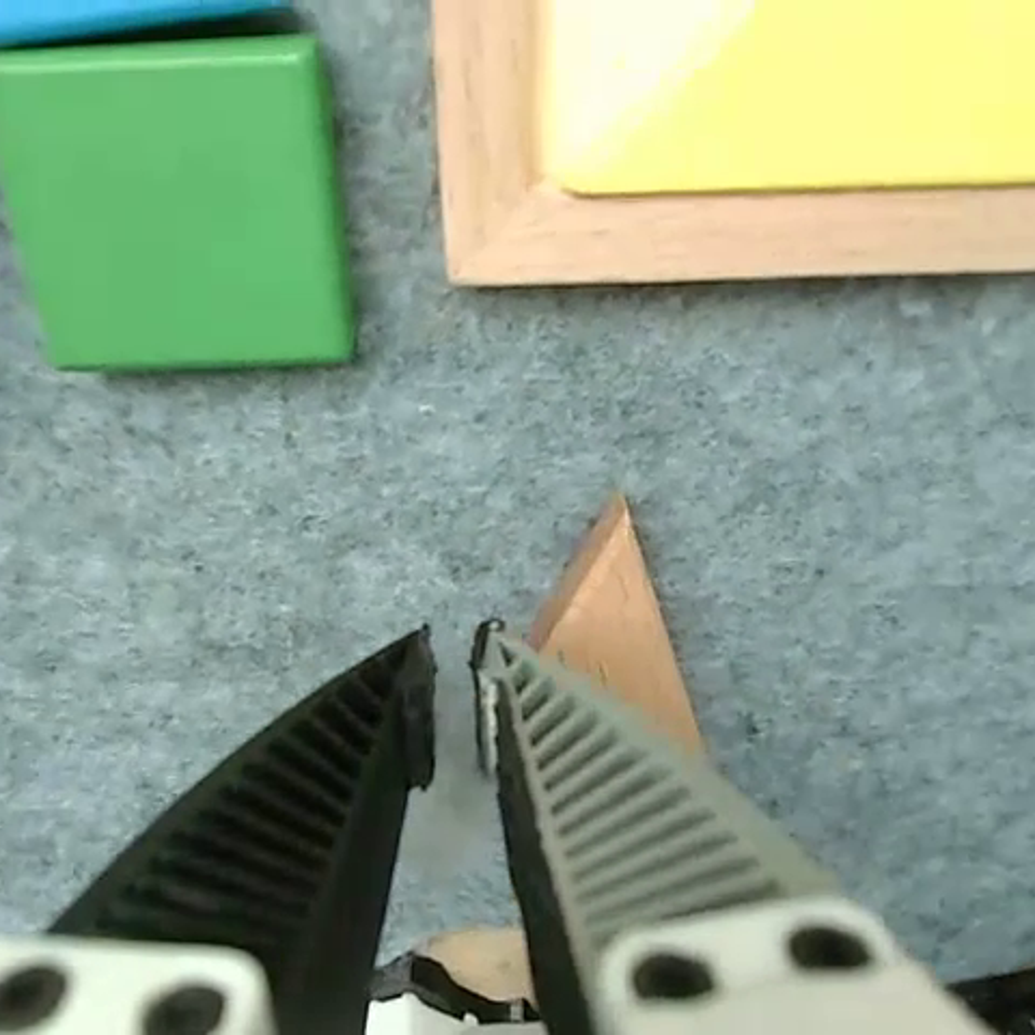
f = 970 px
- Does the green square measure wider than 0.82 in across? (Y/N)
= Y.
